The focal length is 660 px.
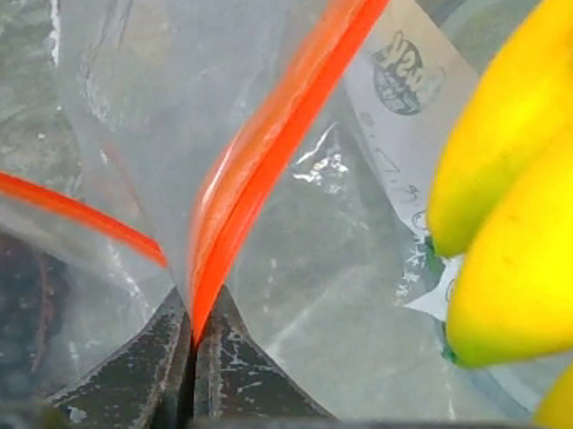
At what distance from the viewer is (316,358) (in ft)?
1.43

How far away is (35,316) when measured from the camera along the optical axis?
1.278 feet

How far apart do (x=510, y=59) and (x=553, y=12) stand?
0.01 m

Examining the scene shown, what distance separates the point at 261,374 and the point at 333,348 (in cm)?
35.1

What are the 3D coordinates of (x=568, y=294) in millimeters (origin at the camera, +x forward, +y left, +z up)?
(117, -48, -14)

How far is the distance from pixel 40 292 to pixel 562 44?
345 millimetres

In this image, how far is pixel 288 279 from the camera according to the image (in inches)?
17.31

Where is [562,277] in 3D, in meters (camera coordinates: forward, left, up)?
(0.116, -0.047, -0.011)

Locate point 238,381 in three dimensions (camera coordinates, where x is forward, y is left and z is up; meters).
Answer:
(0.090, 0.007, -0.023)

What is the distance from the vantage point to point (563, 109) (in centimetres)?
13.1

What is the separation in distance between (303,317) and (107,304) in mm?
129

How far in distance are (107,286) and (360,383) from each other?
17.8 cm

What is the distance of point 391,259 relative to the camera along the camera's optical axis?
444mm

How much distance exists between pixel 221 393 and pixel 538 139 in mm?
86

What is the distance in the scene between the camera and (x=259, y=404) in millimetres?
82

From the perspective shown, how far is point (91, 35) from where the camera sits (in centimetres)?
44.6

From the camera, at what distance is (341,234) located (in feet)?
1.46

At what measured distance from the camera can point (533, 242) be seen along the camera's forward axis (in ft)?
0.39
